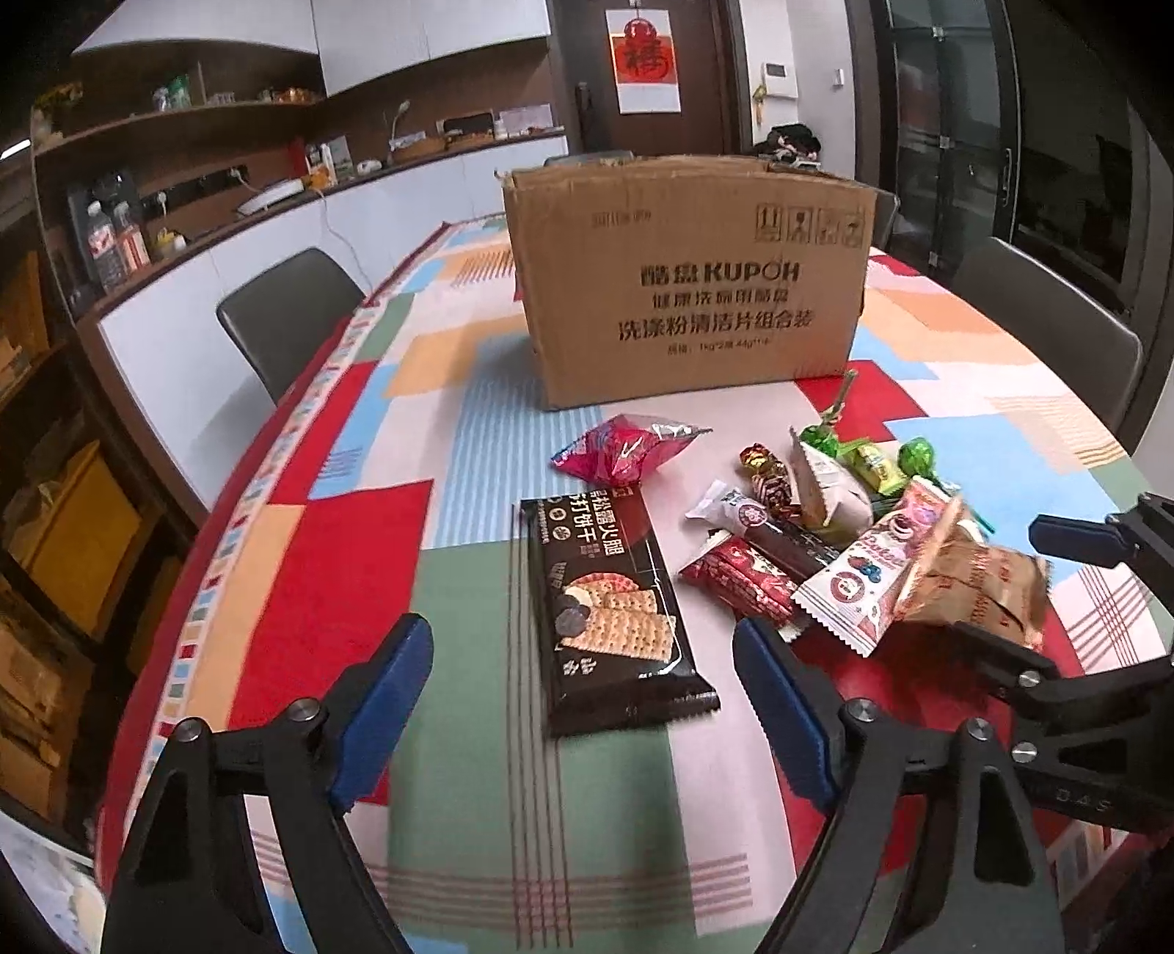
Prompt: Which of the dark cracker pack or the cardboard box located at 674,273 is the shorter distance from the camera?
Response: the dark cracker pack

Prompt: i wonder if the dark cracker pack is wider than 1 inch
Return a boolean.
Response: true

